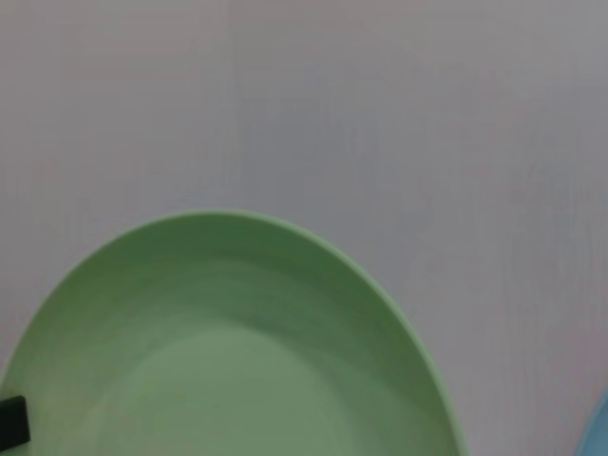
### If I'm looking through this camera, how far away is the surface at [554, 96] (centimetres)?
I'd estimate 39.5 cm.

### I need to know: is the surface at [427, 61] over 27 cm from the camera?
Yes.

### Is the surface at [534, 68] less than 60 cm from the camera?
Yes.

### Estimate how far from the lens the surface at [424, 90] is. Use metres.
Maybe 0.445 m.

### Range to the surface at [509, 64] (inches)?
Depth: 16.1 in.

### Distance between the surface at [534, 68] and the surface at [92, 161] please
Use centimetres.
That's roughly 38.9 cm.

